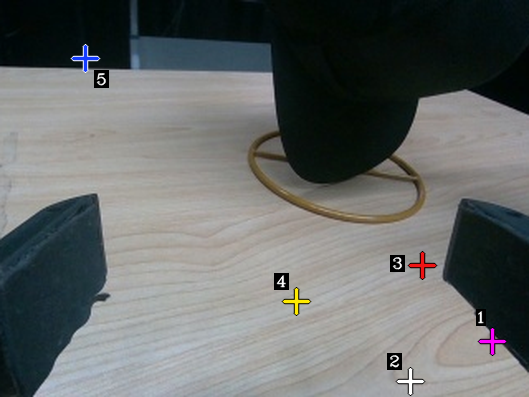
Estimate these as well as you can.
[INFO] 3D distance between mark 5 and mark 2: 185 cm
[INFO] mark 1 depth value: 20 cm
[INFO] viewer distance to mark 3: 24 cm
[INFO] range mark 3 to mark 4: 10 cm
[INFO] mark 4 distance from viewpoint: 20 cm
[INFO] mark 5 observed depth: 161 cm
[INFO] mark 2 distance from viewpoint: 17 cm
